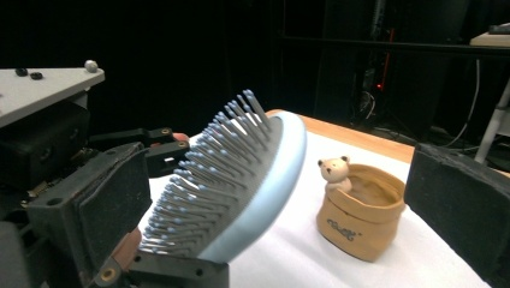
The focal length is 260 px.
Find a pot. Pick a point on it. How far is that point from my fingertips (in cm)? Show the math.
Where the fingertips would meet: at (273, 152), depth ≈ 11.0 cm
Pot: at (361, 213), depth ≈ 24.4 cm
Forward = object depth - fingertip depth = 24.4 - 11.0 = 13.4 cm
Right of the fingertips ≈ 9.4 cm
Down from the fingertips ≈ 6.1 cm
Straight-line distance = sqrt(forward^2 + right^2 + down^2) = sqrt(13.4^2 + 9.4^2 + 6.1^2) = 17.5 cm
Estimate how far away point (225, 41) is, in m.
1.31
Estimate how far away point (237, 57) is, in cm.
138.7
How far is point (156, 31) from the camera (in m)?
1.07
